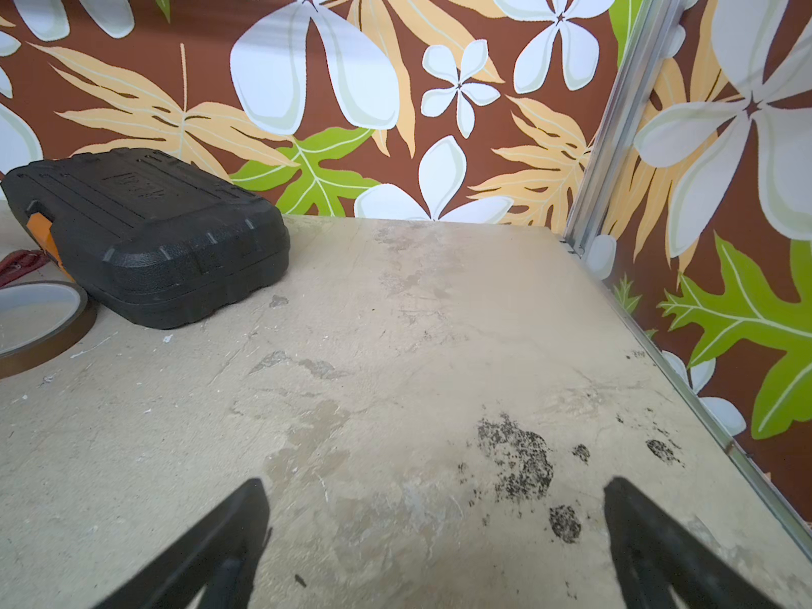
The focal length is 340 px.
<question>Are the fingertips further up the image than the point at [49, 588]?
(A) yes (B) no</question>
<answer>A</answer>
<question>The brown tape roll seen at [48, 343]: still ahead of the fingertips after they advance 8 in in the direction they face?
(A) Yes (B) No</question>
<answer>B</answer>
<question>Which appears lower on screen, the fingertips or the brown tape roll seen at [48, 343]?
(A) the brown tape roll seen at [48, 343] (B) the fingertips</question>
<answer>B</answer>
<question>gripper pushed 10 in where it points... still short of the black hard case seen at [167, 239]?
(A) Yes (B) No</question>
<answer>B</answer>
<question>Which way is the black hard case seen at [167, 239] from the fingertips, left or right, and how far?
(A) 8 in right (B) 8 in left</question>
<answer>B</answer>
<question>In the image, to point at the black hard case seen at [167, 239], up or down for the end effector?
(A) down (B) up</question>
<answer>B</answer>
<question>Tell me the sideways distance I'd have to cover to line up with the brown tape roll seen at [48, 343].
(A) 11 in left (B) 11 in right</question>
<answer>A</answer>
